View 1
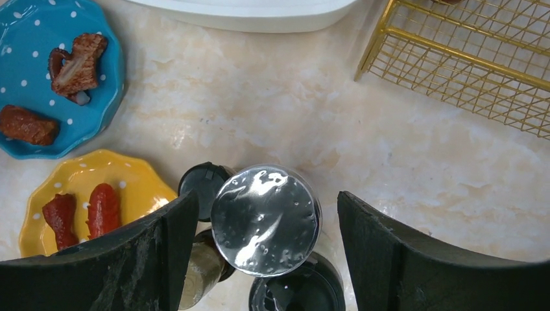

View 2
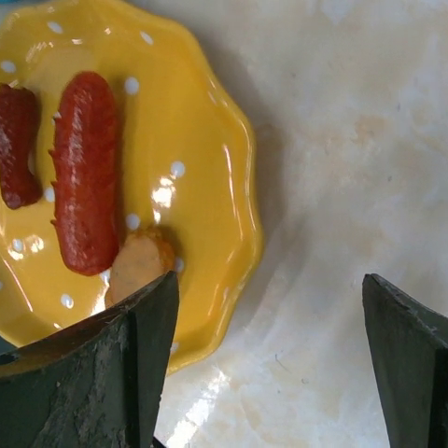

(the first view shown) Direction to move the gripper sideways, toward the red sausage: left.
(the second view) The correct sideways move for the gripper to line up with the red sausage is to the left.
